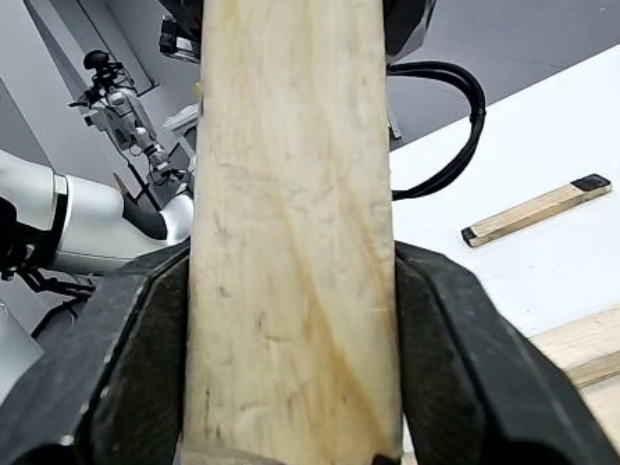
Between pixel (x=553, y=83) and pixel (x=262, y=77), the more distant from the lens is pixel (x=553, y=83).
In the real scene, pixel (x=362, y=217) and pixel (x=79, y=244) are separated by 12 inches, point to point.
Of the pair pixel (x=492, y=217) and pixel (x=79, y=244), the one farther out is pixel (x=492, y=217).
